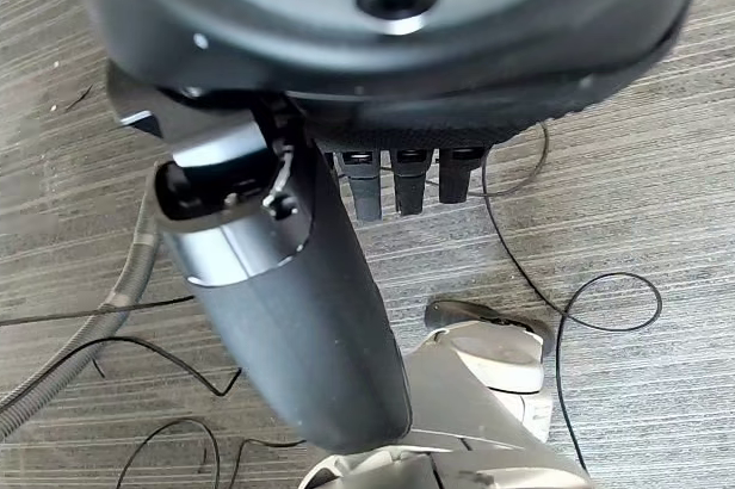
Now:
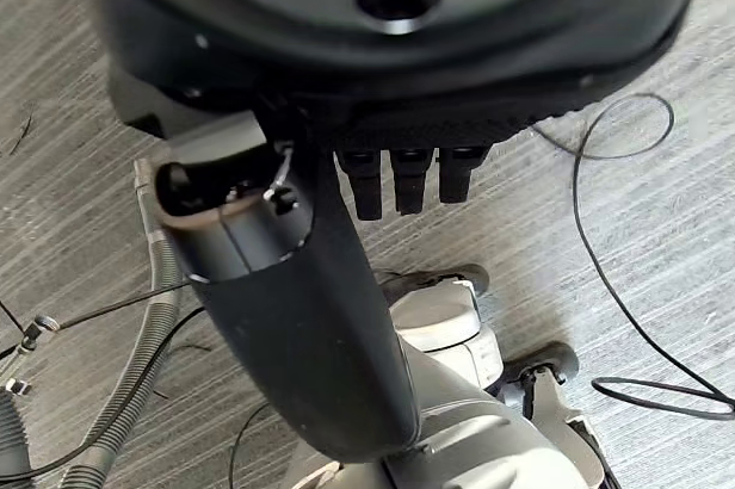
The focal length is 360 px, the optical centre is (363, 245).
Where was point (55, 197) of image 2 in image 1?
[85, 161]
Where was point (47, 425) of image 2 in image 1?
[3, 353]
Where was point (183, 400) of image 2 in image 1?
[116, 384]
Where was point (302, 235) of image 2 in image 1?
moved
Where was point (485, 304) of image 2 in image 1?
hidden
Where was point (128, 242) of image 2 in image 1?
[125, 227]
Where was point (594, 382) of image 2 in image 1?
out of view
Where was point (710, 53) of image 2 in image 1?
[721, 273]
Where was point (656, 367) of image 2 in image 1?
out of view
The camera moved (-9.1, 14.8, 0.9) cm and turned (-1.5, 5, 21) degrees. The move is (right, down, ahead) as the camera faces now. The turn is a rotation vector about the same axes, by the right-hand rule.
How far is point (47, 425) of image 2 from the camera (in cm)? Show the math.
In image 1: (3, 353)
Lens distortion: small
With the camera's turn undone = (3, 353) rotated by (1.5, -5, -21) degrees = (9, 489)
Shift in y = 489 - 425 = 64 px
Pixels from centre = 489 - 245 = 244 px
Depth = (focal length · move down - pixels from centre · move ahead) / shift = (360 · 14.8 - 244 · 0.9) / 64 = (5328 - 219.6) / 64 = 5108.4 / 64 = 79.8 cm
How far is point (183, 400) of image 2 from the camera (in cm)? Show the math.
In image 1: (116, 384)
Lens distortion: small
With the camera's turn undone = (116, 384) rotated by (1.5, -5, -21) degrees = (141, 470)
Shift in y = 470 - 400 = 70 px
Pixels from centre = 470 - 245 = 225 px
Depth = (focal length · move down - pixels from centre · move ahead) / shift = (360 · 14.8 - 225 · 0.9) / 70 = (5328 - 202.5) / 70 = 5125.5 / 70 = 73.2 cm
